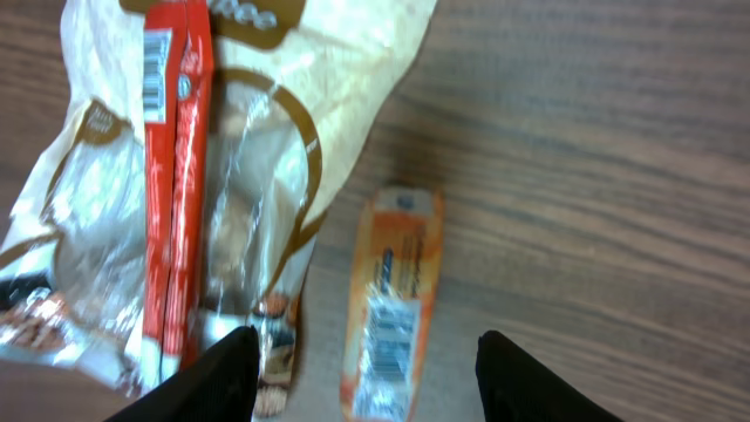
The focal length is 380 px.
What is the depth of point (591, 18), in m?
0.137
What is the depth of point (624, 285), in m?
0.151
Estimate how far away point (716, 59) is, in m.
0.132
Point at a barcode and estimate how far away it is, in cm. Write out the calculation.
Pixel: (157, 39)
Edges: (154, 122), (158, 31)
Span in pixels = sqrt((158 - 154)**2 + (122 - 31)**2) = 91 px
Physical span ~ 3.2 cm
Distance = focal length * physical span / span in pixels = 380 * 3.2 / 91 = 13.4 cm
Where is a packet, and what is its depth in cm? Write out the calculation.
Pixel: (400, 235)
Edges: (349, 300), (431, 312)
Span in pixels = sqrt((431 - 349)**2 + (312 - 300)**2) = 83 px
Physical span ~ 2.5 cm
Distance = focal length * physical span / span in pixels = 380 * 2.5 / 83 = 11.4 cm
